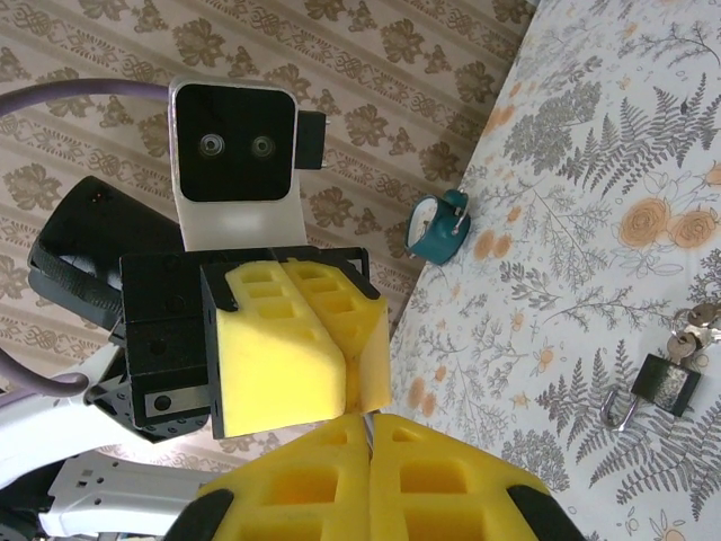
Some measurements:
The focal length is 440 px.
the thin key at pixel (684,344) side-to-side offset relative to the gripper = 0.194 m right.
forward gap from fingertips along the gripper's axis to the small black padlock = 0.135 m.
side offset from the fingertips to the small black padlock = 0.179 m right.
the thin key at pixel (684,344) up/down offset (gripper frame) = 0.080 m down.
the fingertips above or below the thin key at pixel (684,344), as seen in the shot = Below.
